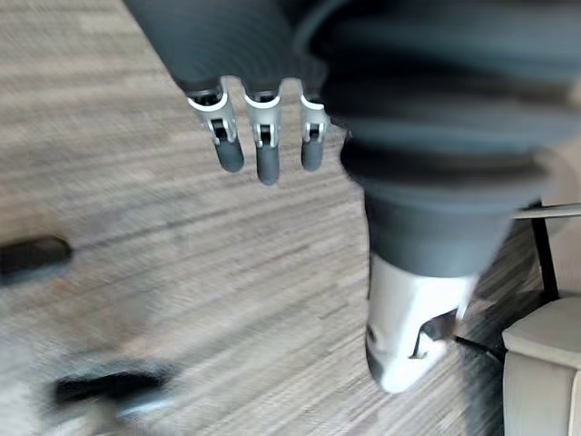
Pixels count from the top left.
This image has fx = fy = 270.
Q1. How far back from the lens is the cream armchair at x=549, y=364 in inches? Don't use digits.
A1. Twenty-eight inches

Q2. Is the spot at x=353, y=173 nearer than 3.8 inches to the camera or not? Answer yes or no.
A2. Yes

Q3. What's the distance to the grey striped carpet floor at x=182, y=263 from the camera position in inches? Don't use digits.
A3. Twenty-two inches

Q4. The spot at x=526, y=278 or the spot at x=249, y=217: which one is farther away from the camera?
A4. The spot at x=526, y=278

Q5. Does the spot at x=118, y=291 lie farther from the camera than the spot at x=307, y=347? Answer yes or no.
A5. No

